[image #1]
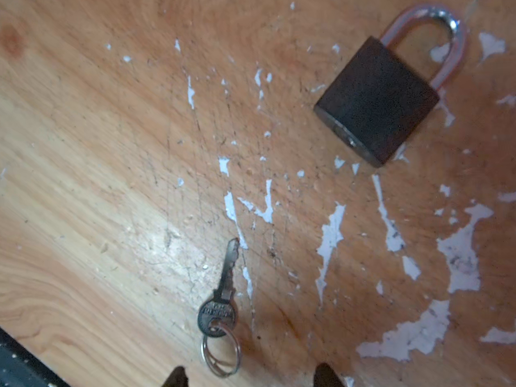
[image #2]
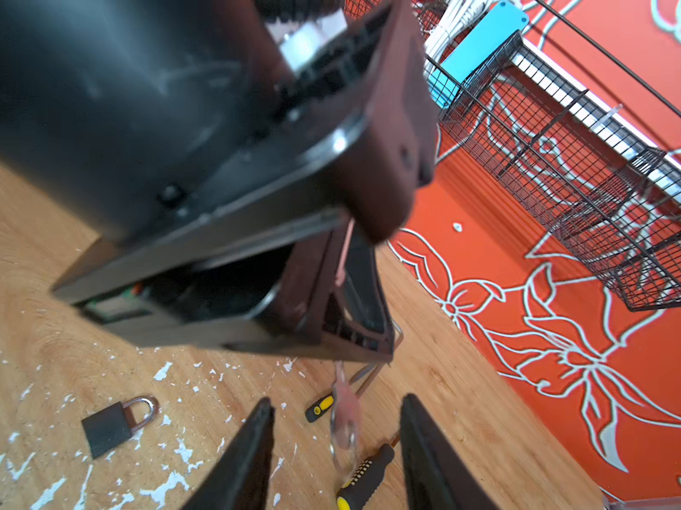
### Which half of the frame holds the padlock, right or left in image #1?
right

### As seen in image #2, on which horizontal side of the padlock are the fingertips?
right

